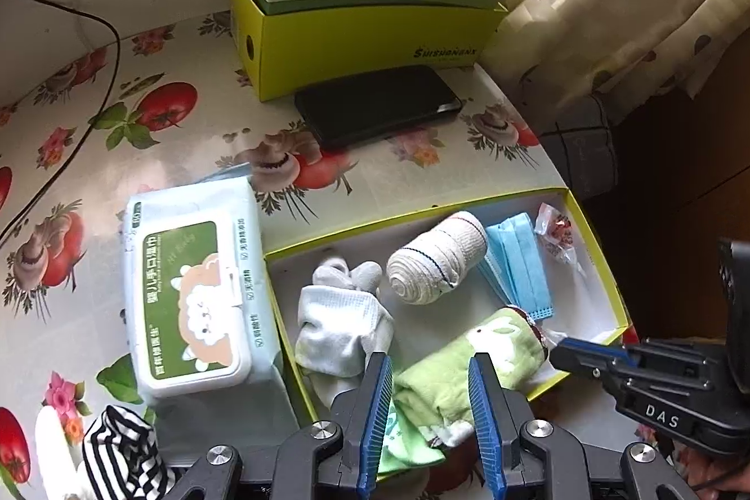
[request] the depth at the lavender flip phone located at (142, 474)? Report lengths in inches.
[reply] No lavender flip phone visible.
[request] Let me know the depth of the green carton located at (361, 32). Report lengths in inches.
[reply] 9.9in.
[request] Where in the image can you see a yellow-rimmed box?
[reply] (418, 223)
[request] Give a pixel on a black phone, and its distance along the optical axis in inches.
[reply] (379, 105), 11.8in
